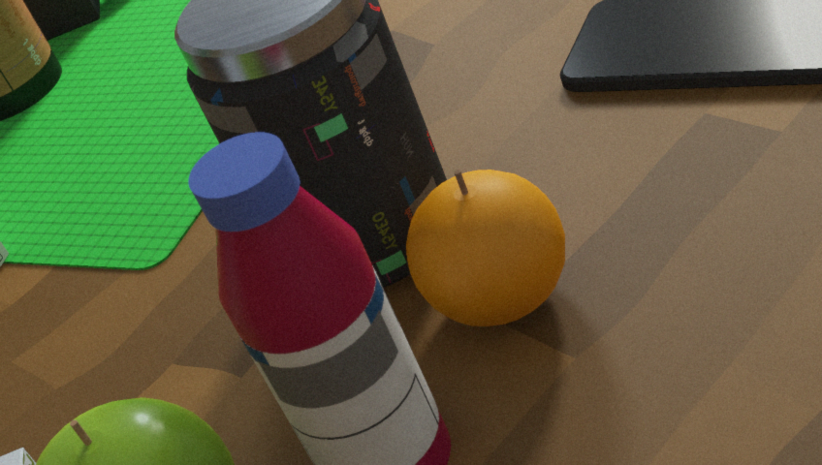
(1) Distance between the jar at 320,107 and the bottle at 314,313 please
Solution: The direct distance between the jar at 320,107 and the bottle at 314,313 works out to 0.111 m.
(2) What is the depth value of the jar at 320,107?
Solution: Relative to the camera, the jar at 320,107 sits at a depth of 0.447 m.
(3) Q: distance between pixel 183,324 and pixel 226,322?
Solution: The distance from pixel 183,324 to pixel 226,322 is 0.022 m.
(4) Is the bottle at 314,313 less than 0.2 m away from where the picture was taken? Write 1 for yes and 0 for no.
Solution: 0
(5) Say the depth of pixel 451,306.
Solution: Looking through the camera, pixel 451,306 is about 0.448 m away.
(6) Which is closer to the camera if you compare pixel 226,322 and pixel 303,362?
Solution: When pixel 226,322 and pixel 303,362 are compared by distance to the camera, the closer is pixel 303,362.
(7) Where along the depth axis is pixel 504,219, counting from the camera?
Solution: The distance from the camera to pixel 504,219 comes out to 0.437 m.
